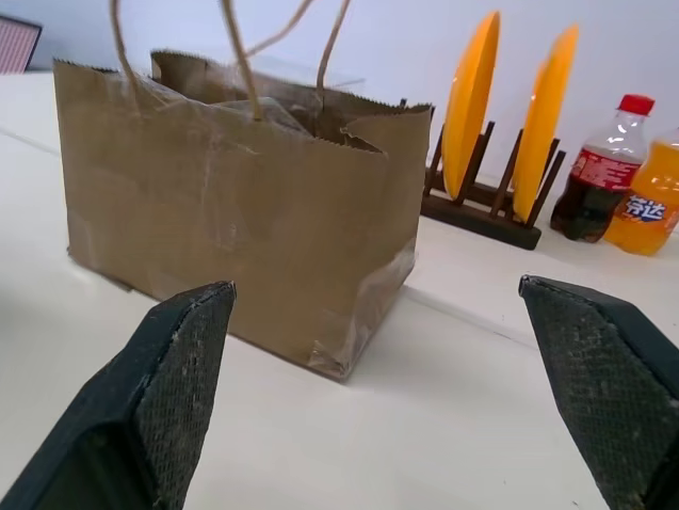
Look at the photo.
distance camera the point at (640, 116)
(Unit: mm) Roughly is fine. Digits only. 427
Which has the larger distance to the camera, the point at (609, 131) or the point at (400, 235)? point at (609, 131)
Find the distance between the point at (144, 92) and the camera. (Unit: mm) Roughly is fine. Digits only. 199
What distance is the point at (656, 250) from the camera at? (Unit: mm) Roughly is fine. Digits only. 468
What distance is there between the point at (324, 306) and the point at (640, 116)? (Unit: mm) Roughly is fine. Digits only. 419
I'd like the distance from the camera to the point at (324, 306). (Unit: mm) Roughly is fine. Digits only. 207
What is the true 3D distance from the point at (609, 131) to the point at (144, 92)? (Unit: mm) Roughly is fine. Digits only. 460
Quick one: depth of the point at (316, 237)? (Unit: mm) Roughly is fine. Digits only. 194
